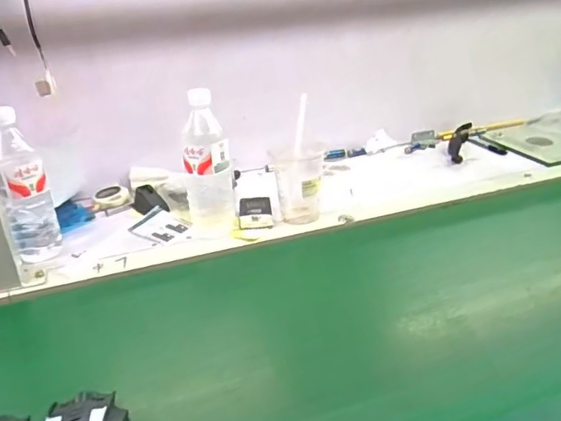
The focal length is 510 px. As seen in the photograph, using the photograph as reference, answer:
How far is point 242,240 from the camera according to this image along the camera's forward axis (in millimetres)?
795

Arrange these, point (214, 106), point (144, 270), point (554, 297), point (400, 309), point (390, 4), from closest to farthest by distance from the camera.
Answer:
point (554, 297) < point (144, 270) < point (400, 309) < point (214, 106) < point (390, 4)

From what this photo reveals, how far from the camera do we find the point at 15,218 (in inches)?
28.13

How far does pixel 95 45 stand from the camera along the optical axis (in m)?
0.852

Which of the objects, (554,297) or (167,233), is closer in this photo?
(554,297)

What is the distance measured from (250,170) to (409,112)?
1.503 ft

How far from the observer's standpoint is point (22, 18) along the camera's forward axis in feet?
2.568

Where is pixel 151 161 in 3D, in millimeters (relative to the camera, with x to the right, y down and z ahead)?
(-246, -94, 977)

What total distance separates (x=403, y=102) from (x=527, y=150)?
303 millimetres

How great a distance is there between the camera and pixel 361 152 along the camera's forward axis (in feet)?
3.576

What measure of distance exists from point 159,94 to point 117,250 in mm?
321

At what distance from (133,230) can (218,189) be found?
17.2cm

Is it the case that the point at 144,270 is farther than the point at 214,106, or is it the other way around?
the point at 214,106

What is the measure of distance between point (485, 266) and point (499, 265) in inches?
0.83

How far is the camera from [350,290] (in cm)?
92.4

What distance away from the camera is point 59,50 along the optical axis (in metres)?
0.824

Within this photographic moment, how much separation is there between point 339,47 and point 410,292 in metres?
0.584

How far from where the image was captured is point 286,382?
97.6cm

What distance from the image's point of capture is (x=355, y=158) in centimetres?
108.3

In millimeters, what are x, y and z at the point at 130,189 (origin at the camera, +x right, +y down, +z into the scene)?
(-273, -38, 936)

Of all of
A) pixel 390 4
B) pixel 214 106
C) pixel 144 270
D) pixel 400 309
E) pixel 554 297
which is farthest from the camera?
pixel 390 4

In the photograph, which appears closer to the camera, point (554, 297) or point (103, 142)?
point (554, 297)

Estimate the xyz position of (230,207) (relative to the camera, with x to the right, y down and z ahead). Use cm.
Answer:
(-7.9, -0.4, 80.6)
